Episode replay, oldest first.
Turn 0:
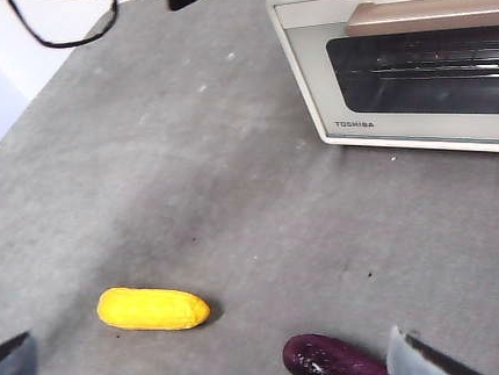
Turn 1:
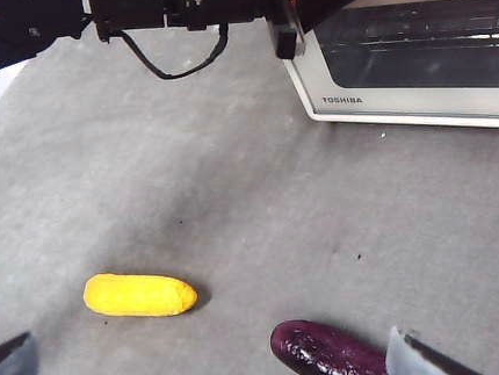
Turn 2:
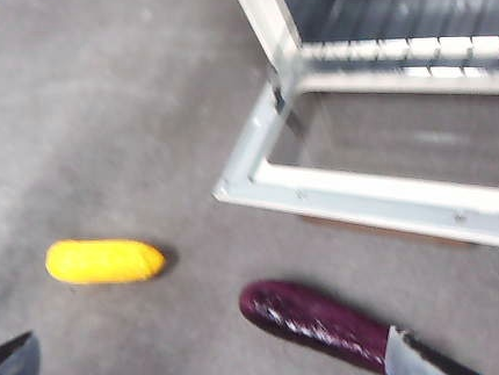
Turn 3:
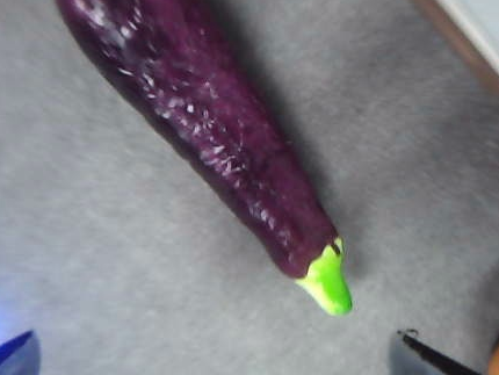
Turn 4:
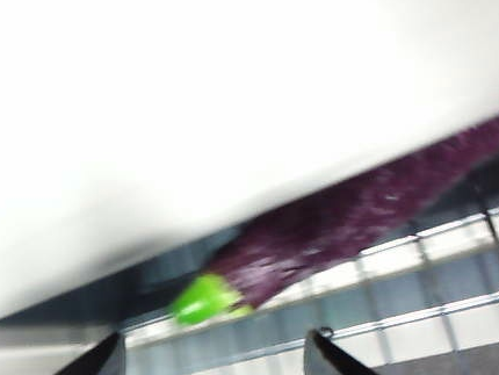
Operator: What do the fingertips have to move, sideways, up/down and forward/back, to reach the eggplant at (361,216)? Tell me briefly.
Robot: 4.6 centimeters right, 2.0 centimeters up and 4.5 centimeters forward, relative to the hand.
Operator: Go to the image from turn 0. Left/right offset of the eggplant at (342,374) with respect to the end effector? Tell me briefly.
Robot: Estimate: 9.7 centimeters right.
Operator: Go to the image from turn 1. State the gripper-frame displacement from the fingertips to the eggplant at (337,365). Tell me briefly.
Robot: Shift 9.0 centimeters right, 15.8 centimeters down and 22.1 centimeters forward.
